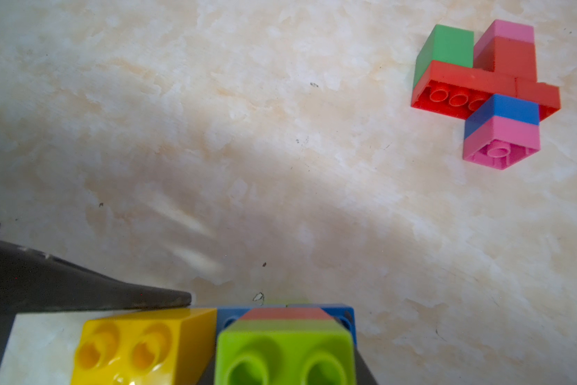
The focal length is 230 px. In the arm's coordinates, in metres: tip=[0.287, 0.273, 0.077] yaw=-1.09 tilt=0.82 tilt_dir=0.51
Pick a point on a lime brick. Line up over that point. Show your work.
Lime brick: pixel (286, 371)
Going straight down, the gripper lands at: (290, 317)
Offset right in the image ≈ 0.001 m
Offset up in the image ≈ 0.000 m
Image right, in the arm's axes = (cos(yaw), sin(yaw)) = (cos(-1.09), sin(-1.09)) = (0.462, -0.887)
Image up, in the arm's axes = (-sin(yaw), cos(yaw)) = (0.887, 0.462)
Move = offset right × image right + offset up × image up = 0.001 × (0.462, -0.887) + 0.000 × (0.887, 0.462) = (0.000, -0.001) m
Goal = tip + move = (0.287, 0.273) + (0.000, -0.001) = (0.287, 0.272) m
Distance to move = √(0.000² + (-0.001)²) = 0.001 m
Already lined up (within 0.02 m)? 0.001 < 0.02, so yes
